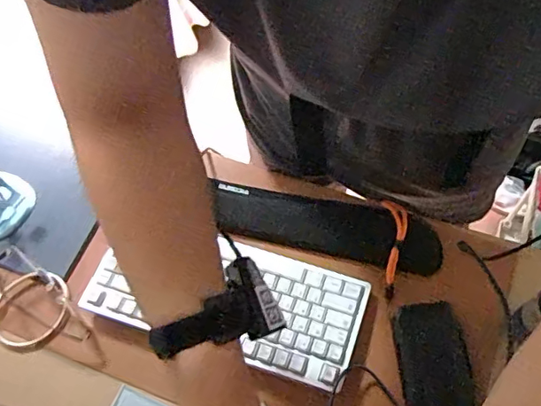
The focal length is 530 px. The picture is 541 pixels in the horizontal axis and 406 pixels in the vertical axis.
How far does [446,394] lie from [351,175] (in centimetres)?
27.0

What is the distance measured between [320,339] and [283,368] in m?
0.050

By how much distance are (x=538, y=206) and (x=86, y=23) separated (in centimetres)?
79.2

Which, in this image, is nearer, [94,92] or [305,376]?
[94,92]

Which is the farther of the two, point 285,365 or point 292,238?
point 292,238

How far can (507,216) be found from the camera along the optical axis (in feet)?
3.581

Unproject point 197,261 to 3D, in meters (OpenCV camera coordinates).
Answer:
(-0.053, 0.045, 0.398)

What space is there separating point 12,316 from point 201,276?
0.375 meters

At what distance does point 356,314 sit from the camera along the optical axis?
1.902 ft

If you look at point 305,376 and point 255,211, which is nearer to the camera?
point 305,376

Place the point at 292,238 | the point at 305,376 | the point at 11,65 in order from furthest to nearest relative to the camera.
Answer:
the point at 11,65, the point at 292,238, the point at 305,376

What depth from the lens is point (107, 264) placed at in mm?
643

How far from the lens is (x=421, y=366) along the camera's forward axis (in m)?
0.577

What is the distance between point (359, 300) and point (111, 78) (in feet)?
1.168

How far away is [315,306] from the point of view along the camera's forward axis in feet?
1.938

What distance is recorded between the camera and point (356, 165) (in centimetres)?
59.9

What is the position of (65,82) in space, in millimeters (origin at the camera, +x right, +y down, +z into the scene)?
(-136, -80, 371)

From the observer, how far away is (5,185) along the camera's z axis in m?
0.672

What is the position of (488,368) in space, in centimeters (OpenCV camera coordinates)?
(24.8, 18.7, 56.9)

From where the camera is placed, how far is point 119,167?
378 mm

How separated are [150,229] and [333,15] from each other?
19.3 centimetres

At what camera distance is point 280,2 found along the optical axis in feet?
1.046

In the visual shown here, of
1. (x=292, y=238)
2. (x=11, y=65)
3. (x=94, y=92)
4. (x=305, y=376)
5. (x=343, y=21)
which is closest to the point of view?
(x=343, y=21)
